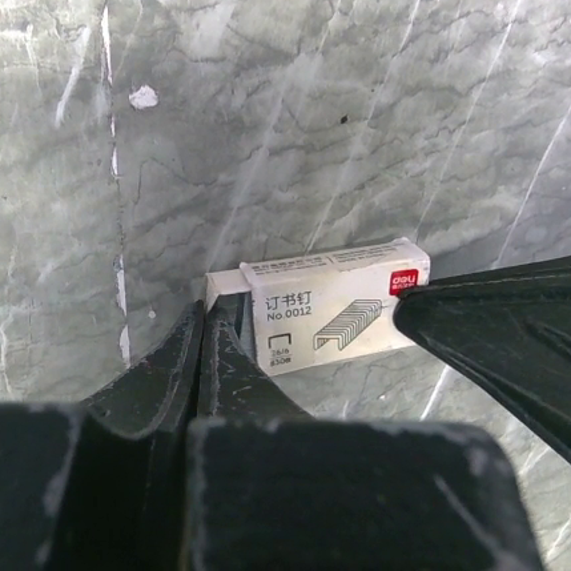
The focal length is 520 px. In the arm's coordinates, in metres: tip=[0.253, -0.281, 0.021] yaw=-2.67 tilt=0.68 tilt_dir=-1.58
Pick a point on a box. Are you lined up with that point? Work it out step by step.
Box: at (324, 308)
Going straight down, the gripper lands at: (198, 305)
Error right in the image ≈ 0.032 m
Error up in the image ≈ 0.003 m
Image right, in the arm's axes = (cos(yaw), sin(yaw)) = (cos(-2.67), sin(-2.67)) = (-0.891, -0.454)
Image up, in the arm's axes = (-sin(yaw), cos(yaw)) = (0.454, -0.891)
Move = error right × image right + error up × image up = 0.032 × (-0.891, -0.454) + 0.003 × (0.454, -0.891) = (-0.027, -0.017) m
Goal = tip + move = (0.253, -0.281) + (-0.027, -0.017) = (0.226, -0.298) m
Distance to move = √((-0.027)² + (-0.017)²) = 0.032 m
Lined up (within 0.02 m)? 0.032 ≥ 0.02, so no
